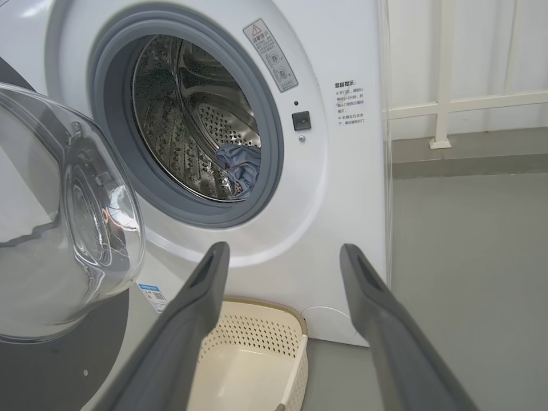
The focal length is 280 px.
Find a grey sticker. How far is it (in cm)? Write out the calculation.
Position in the image: (271, 55)
Endpoints: (251, 23), (291, 88)
Apparent size = sqrt((291 - 251)**2 + (88 - 23)**2) = 76 px
Actual size ~ 8.1 cm
Distance = focal length * actual size / apparent size = 280 * 8.1 / 76 = 29.8 cm
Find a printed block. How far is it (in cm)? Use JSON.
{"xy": [349, 103], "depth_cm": 29.6}
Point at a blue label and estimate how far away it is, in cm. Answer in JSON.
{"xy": [153, 296], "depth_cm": 66.2}
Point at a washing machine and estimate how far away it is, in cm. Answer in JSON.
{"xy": [345, 189], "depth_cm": 35.0}
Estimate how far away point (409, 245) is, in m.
0.733
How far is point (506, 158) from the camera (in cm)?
89.4
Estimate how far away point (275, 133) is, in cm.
35.8
